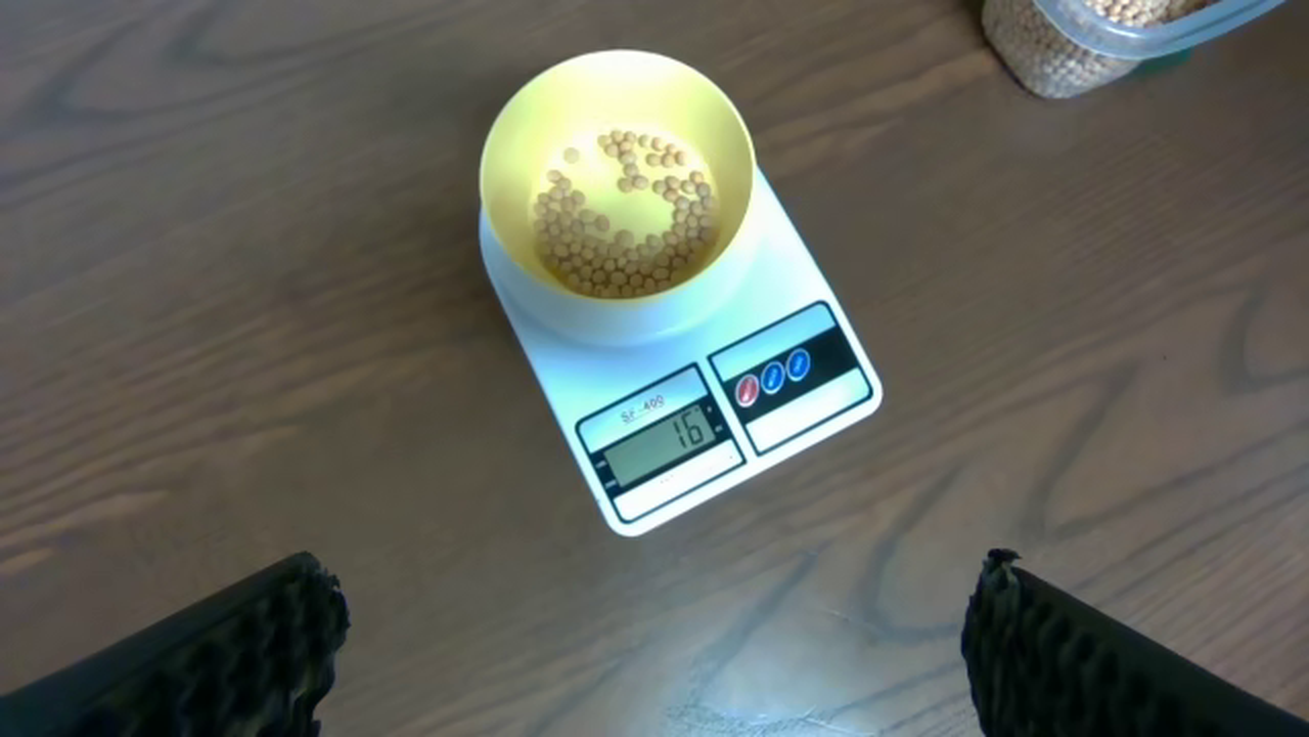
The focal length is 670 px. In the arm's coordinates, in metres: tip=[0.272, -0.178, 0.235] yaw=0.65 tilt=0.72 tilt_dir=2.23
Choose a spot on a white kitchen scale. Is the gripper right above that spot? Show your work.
White kitchen scale: at (692, 408)
Where the gripper would land: (658, 564)
Gap right in the picture ≈ 0.016 m
Gap up in the picture ≈ 0.073 m
Picture right, in the arm's axes = (cos(yaw), sin(yaw)) = (cos(0.65), sin(0.65)) = (0.796, 0.605)
Picture up, in the arm's axes = (-sin(yaw), cos(yaw)) = (-0.605, 0.796)
Move = gap right · picture right + gap up · picture up = 0.016 · (0.796, 0.605) + 0.073 · (-0.605, 0.796) = (-0.031, 0.068) m
Target = tip + move = (0.272, -0.178) + (-0.031, 0.068) = (0.241, -0.110) m
Distance to move = √((-0.031)² + 0.068²) = 0.075 m
Lined up (within 0.02 m)? 0.075 ≥ 0.02, so no
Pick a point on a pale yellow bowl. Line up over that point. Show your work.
Pale yellow bowl: at (628, 91)
Where the gripper would land: (658, 564)
Gap right in the picture ≈ -0.016 m
Gap up in the picture ≈ 0.215 m
Picture right, in the arm's axes = (cos(yaw), sin(yaw)) = (cos(0.65), sin(0.65)) = (0.796, 0.605)
Picture up, in the arm's axes = (-sin(yaw), cos(yaw)) = (-0.605, 0.796)
Move = gap right · picture right + gap up · picture up = -0.016 · (0.796, 0.605) + 0.215 · (-0.605, 0.796) = (-0.143, 0.161) m
Target = tip + move = (0.272, -0.178) + (-0.143, 0.161) = (0.129, -0.017) m
Distance to move = √((-0.143)² + 0.161²) = 0.215 m
Already lined up (within 0.02 m)? 0.215 ≥ 0.02, so no
